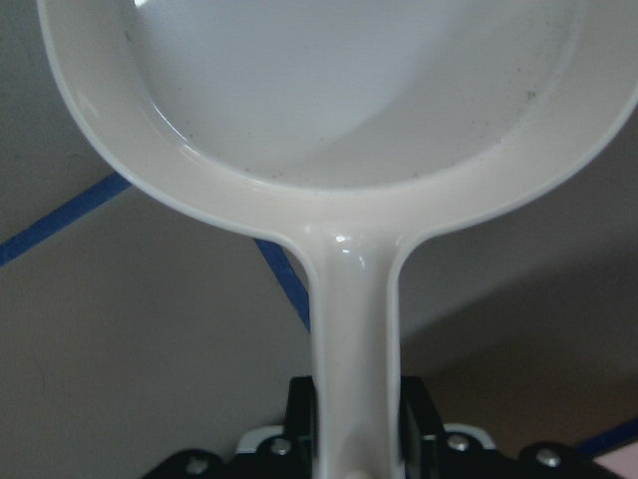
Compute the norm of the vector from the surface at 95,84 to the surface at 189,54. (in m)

0.041 m

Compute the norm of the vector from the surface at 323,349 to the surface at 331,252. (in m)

0.032 m

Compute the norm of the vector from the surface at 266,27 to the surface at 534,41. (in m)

0.107 m

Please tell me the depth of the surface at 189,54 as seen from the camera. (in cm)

19.1 cm

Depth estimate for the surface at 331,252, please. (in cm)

15.9 cm

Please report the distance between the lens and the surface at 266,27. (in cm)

18.8 cm

